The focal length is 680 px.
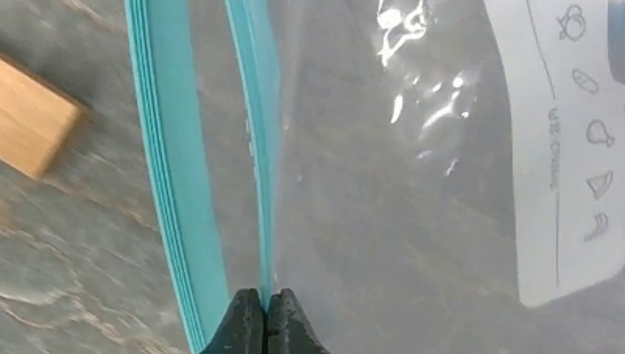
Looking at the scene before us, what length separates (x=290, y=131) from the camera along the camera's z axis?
221 millimetres

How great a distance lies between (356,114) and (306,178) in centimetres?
2.6

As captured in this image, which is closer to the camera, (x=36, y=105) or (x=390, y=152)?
(x=36, y=105)

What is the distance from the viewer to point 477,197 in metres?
0.234

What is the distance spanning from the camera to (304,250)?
0.226 meters

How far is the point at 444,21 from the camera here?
22.2cm

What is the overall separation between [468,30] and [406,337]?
10.5 cm

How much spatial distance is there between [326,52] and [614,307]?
0.457ft

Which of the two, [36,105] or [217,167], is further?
[217,167]

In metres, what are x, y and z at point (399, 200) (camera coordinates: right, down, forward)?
(0.029, 0.008, 0.230)

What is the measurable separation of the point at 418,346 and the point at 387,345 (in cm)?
1.1

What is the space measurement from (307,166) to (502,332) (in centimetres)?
9.3

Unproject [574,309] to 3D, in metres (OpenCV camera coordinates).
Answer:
(0.094, 0.048, 0.244)

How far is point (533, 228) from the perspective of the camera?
9.40 inches

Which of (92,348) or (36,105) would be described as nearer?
(36,105)

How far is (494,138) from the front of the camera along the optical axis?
0.232 meters

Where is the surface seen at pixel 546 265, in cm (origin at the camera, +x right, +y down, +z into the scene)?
(8.2, 3.2, 24.1)

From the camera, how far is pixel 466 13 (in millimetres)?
222

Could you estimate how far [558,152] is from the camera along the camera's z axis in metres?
0.236

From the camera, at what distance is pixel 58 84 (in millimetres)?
211

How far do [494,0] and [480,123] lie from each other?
3.9cm
